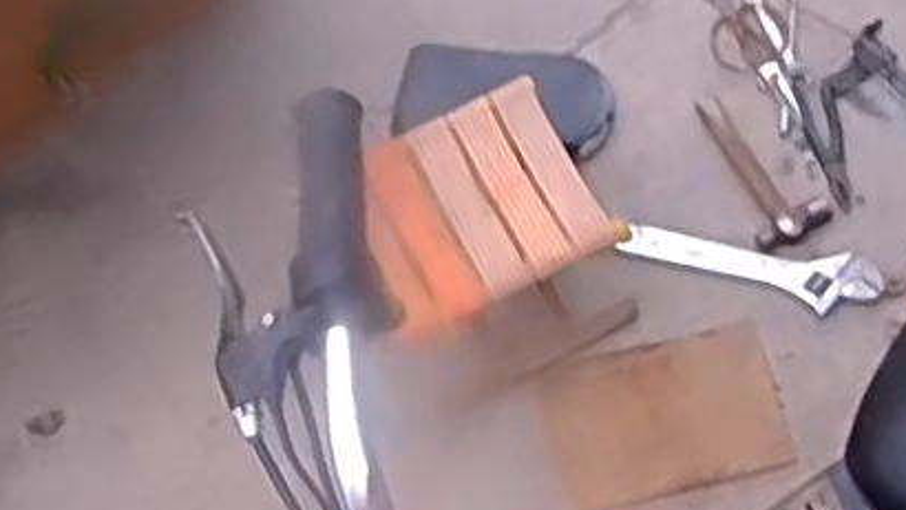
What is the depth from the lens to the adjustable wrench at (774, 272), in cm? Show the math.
Opposite edges: (615, 250), (887, 287)
Physical size across the line of sight ~ 35.1 cm
Size in the image = sqrt((887 - 615)**2 + (287 - 250)**2) = 275 px
Focal length ~ 1280 px
Distance from the camera = focal length * physical size / size in the image = 1280 * 35.1 / 275 = 163.4 cm
